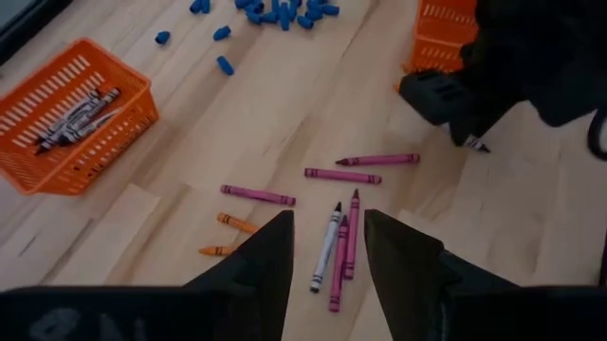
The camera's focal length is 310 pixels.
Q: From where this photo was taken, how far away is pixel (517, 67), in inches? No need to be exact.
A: Close to 10 inches.
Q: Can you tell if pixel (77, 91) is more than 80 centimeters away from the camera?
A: Nope
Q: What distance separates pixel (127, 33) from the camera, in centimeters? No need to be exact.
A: About 41 centimeters from the camera.
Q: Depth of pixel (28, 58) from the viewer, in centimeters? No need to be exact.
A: About 40 centimeters.
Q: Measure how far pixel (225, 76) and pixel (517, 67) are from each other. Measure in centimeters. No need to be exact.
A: Looks like 31 centimeters.
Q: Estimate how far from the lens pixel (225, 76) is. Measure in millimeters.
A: It's roughly 385 millimeters from the lens.
